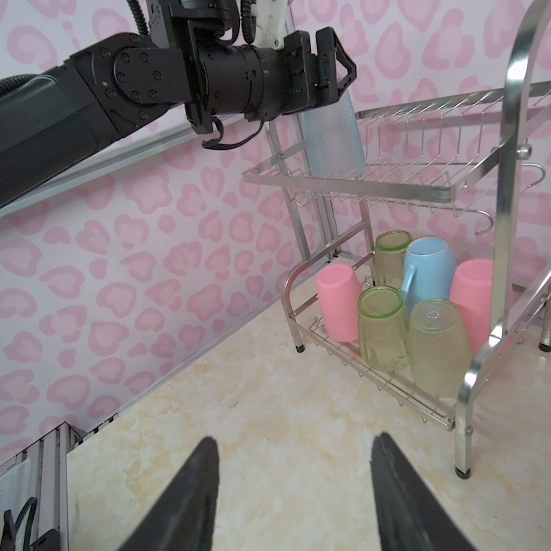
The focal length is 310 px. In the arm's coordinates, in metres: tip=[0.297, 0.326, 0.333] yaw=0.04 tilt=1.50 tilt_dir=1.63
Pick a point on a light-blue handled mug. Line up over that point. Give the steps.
Light-blue handled mug: at (430, 262)
Where the gripper would land: below the image
Error right in the image ~ 0.165 m
Error up in the image ~ 0.336 m
Image right, in the arm's axes = (cos(yaw), sin(yaw)) = (cos(0.04), sin(0.04)) = (0.999, 0.040)
Image up, in the arm's axes = (-sin(yaw), cos(yaw)) = (-0.040, 0.999)
Move = error right * image right + error up * image up = 0.165 * (0.999, 0.040) + 0.336 * (-0.040, 0.999) = (0.151, 0.342) m
Target = tip + move = (0.297, 0.326) + (0.151, 0.342) = (0.448, 0.668) m
Distance to move = sqrt(0.151**2 + 0.342**2) = 0.374 m
Lined up before moving (within 0.02 m)? 0.374 >= 0.02, so no
